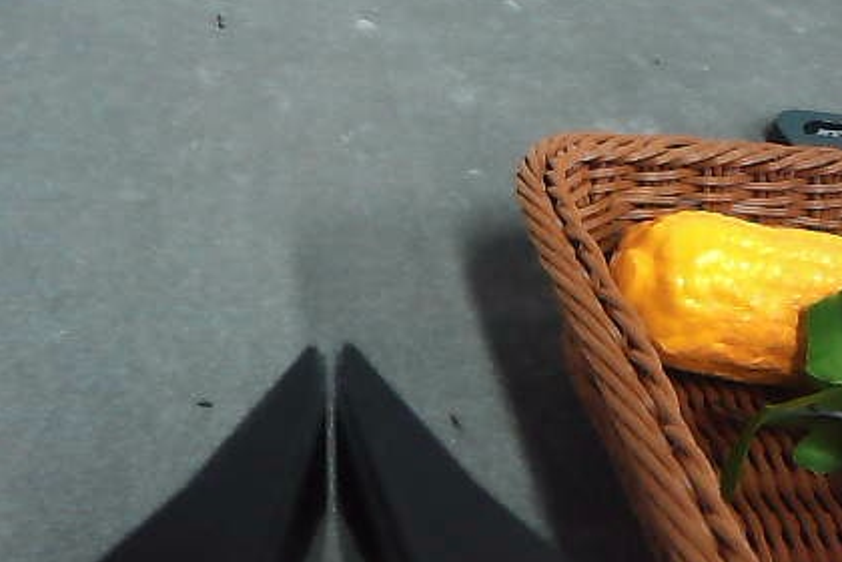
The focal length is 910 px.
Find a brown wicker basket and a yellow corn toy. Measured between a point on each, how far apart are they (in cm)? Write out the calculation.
Brown wicker basket: pixel (794, 556), depth ≈ 23.5 cm
Yellow corn toy: pixel (724, 286), depth ≈ 25.6 cm
Offset in the image plane ≈ 6.7 cm
Depth offset = 25.6 - 23.5 = 2.1 cm
Total distance = sqrt(offset in the image plane^2 + depth offset^2) = sqrt(6.7^2 + 2.1^2) = 7.0 cm
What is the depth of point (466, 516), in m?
0.082
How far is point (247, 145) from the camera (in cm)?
38.4
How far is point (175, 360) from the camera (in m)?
0.280
